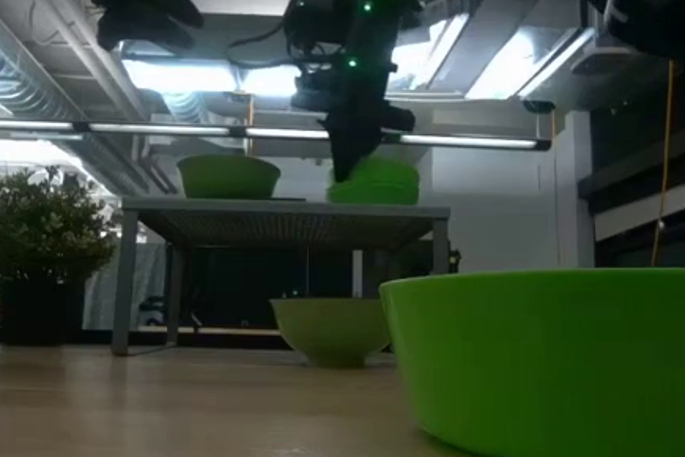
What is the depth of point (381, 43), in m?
0.566
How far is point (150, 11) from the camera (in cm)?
54.4
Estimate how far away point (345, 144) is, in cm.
60.7
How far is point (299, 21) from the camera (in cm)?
60.6
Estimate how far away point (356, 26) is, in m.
0.569
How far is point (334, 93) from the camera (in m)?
0.536
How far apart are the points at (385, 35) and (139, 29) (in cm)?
26.3
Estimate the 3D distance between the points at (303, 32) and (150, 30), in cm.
18.2
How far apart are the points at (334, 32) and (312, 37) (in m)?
0.028
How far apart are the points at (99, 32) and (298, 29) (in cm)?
22.5
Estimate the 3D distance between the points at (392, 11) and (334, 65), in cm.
8.4
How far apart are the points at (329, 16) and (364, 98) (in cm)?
10.2
